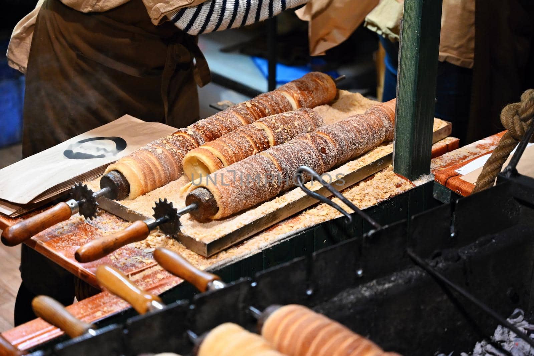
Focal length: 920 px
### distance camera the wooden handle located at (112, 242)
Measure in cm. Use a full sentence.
The range from the camera to the wooden handle located at (112, 242) is 127.4 centimetres.

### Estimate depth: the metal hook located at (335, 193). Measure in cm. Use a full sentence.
The metal hook located at (335, 193) has a depth from the camera of 122.6 centimetres.

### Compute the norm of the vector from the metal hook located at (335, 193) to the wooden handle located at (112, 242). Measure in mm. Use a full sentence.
The metal hook located at (335, 193) and the wooden handle located at (112, 242) sit about 317 millimetres from each other.

